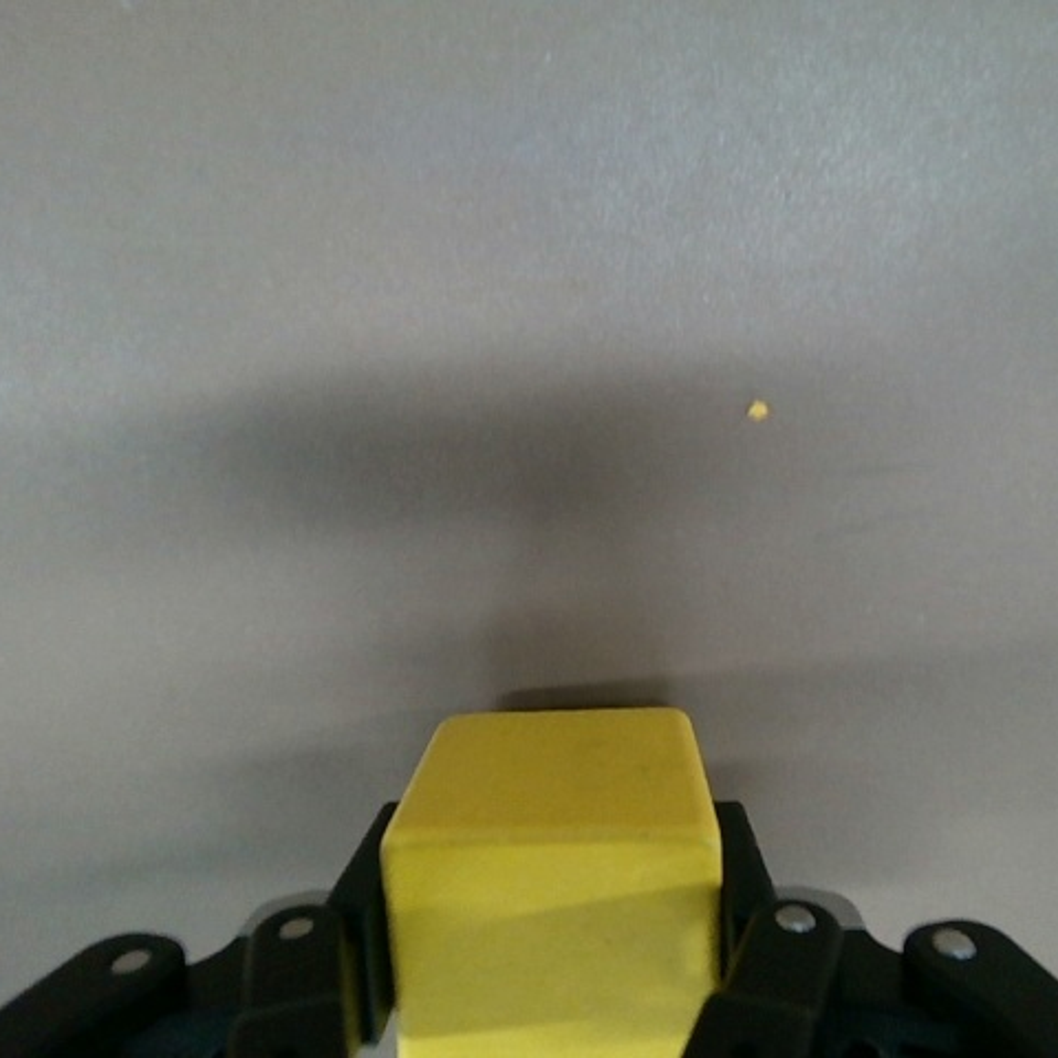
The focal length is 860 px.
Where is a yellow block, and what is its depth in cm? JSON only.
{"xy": [554, 858], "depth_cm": 12.1}
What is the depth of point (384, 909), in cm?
12.6
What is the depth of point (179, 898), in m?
0.184
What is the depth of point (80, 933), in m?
0.188
